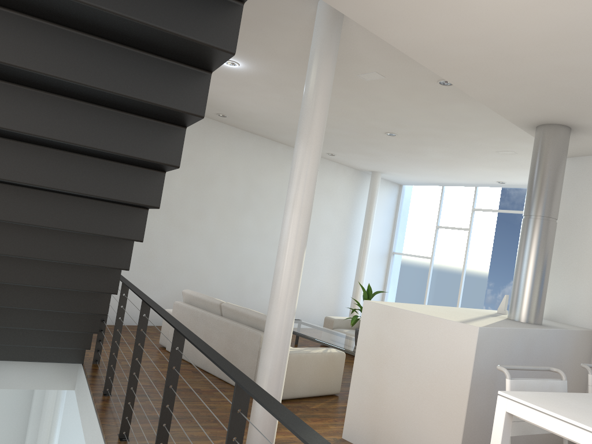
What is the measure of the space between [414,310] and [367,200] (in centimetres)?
475

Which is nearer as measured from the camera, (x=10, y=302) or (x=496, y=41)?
(x=496, y=41)

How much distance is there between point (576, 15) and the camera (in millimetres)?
2076

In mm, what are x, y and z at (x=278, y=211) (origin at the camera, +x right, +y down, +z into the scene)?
(-231, -316, 6708)

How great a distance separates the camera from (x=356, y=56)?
11.1 ft

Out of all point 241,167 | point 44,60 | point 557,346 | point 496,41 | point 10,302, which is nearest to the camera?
point 44,60

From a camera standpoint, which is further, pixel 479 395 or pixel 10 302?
pixel 10 302

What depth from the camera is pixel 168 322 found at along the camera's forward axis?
81.8 inches

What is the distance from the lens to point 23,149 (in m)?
2.02

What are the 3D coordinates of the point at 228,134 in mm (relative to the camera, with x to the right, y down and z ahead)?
(-805, -1190, 6070)

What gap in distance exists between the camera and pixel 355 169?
301 inches

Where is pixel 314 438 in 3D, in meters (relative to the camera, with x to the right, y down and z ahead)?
(0.04, 0.41, 1.04)

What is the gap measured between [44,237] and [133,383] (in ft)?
2.79

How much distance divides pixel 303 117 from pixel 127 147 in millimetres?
1027

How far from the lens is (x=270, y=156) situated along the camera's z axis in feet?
21.4

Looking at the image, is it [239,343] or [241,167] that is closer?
[239,343]

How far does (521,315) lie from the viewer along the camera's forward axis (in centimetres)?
344

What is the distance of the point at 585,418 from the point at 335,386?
263 centimetres

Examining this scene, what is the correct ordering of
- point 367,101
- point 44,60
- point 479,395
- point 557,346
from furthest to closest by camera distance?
point 367,101 > point 557,346 > point 479,395 > point 44,60

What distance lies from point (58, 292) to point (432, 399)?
7.22 feet

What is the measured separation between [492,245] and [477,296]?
748 mm

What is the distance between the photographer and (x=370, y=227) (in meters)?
7.54

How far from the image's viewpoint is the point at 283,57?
3619 millimetres
